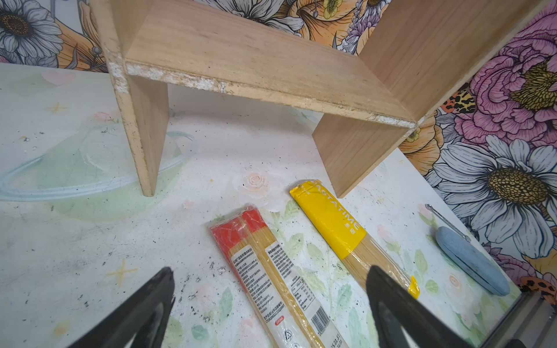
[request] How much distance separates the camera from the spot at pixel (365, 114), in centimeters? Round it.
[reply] Approximately 27 cm
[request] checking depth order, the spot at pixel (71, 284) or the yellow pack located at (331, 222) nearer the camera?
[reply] The spot at pixel (71, 284)
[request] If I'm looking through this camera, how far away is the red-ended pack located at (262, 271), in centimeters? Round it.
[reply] Approximately 28 cm
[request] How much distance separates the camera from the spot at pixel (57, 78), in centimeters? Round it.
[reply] Approximately 40 cm
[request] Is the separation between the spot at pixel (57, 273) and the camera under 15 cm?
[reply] No
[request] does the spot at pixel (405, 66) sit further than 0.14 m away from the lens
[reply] Yes
